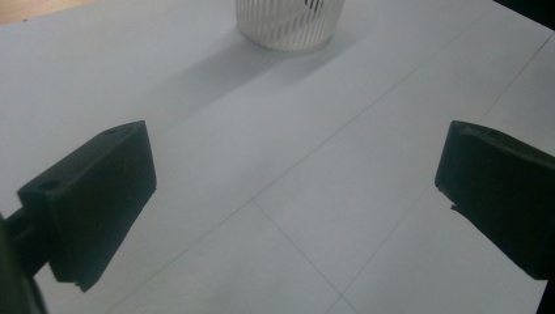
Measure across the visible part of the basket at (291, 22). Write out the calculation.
Physical size: about 11.1 cm
Edge pixels: (237, 26), (335, 26)
Size in the image = 335 - 237 = 98 px
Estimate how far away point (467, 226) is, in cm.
23.7
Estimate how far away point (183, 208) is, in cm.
20.9
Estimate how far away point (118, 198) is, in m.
0.069
